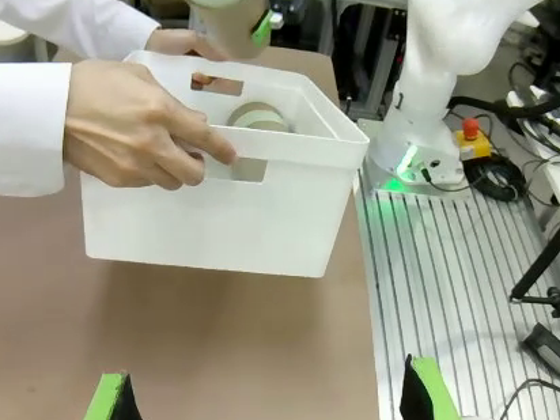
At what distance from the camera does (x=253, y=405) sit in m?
0.534

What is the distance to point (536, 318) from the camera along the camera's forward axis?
866 millimetres

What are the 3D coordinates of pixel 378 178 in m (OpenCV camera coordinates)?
(0.213, -0.067, 1.049)

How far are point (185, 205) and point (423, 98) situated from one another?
26.25 inches

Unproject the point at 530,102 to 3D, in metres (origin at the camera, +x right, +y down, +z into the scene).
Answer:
(0.698, -0.296, 1.227)

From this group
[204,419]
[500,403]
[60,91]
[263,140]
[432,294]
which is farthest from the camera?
[432,294]

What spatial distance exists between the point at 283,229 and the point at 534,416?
1.962ft

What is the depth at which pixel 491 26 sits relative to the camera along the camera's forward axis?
29.96 inches

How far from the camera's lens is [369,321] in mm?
639

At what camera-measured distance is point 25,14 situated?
57.4 centimetres

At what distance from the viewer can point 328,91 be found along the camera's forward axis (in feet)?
3.273

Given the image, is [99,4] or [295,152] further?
[99,4]

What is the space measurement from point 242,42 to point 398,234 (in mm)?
543

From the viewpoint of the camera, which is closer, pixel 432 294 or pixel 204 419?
pixel 204 419

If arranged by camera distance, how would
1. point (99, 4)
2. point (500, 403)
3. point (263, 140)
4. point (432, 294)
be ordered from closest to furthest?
point (263, 140), point (99, 4), point (500, 403), point (432, 294)

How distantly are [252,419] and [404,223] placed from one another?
0.573 meters

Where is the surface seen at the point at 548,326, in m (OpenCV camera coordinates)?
(0.534, 0.220, 0.856)

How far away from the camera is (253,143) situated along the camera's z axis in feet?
1.329

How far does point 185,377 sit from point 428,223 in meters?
0.634

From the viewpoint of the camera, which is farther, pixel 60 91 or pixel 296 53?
pixel 296 53

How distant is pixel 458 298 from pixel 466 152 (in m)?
0.385

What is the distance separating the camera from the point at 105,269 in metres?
0.622

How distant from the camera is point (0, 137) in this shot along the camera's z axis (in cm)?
29.2
